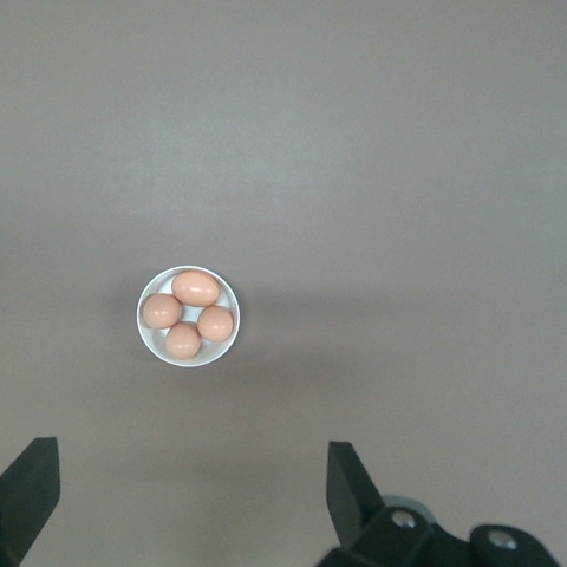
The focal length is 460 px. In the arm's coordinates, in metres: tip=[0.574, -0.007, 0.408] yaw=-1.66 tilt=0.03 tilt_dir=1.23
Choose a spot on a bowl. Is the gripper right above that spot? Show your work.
Bowl: pixel (188, 315)
Going straight down, the gripper lands at: (223, 299)
Error right in the image ≈ -0.044 m
Error up in the image ≈ -0.022 m
Image right, in the arm's axes = (cos(yaw), sin(yaw)) = (cos(-1.66), sin(-1.66)) = (-0.089, -0.996)
Image up, in the arm's axes = (-sin(yaw), cos(yaw)) = (0.996, -0.089)
Move = error right × image right + error up × image up = -0.044 × (-0.089, -0.996) + (-0.022) × (0.996, -0.089) = (-0.018, 0.046) m
New position = tip + move = (0.574, -0.007) + (-0.018, 0.046) = (0.556, 0.039) m
Length of the move = √((-0.018)² + 0.046²) = 0.049 m
Lined up (within 0.02 m)? 0.049 ≥ 0.02, so no
